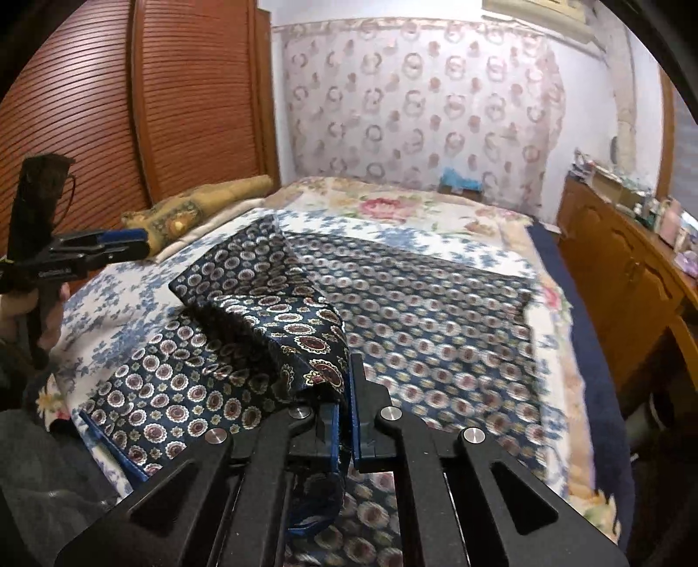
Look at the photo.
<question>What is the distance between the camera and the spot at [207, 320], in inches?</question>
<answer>8.8</answer>
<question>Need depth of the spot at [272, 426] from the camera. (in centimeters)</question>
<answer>6.9</answer>
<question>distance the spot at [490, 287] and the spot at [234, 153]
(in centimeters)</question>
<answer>125.5</answer>
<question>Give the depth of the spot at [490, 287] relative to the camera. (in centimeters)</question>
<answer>24.6</answer>
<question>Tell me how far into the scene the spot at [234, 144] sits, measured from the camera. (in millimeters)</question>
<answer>1066</answer>
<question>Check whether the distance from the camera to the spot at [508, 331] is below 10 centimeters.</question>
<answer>Nope.</answer>
